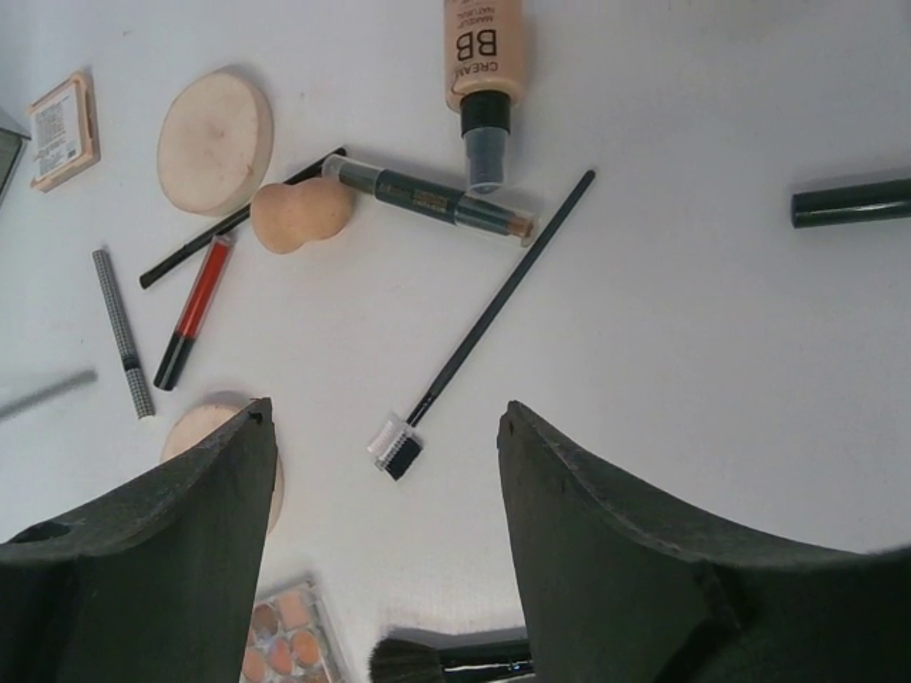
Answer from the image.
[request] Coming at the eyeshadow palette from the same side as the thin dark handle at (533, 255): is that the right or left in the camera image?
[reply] Right.
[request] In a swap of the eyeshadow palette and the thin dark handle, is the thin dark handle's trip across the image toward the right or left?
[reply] Left.
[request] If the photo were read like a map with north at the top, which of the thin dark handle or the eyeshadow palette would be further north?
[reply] The thin dark handle.
